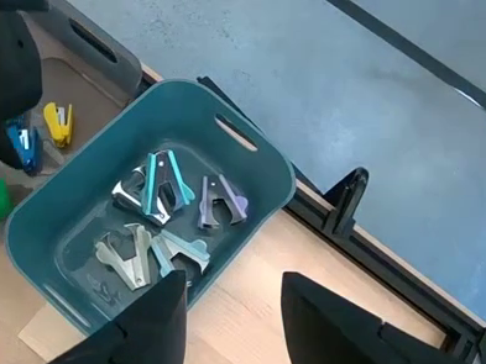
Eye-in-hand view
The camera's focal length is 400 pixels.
- Compared to the teal bin near (178, 119), which way vertically is the teal staple remover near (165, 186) in the image, down or up?
- down
- Could you check whether the gripper is right or left of the teal bin near (178, 119) in this image?
- right
- Which way should someone move the teal staple remover so it appears centred left-to-right in the photo, with the camera unchanged?
- right
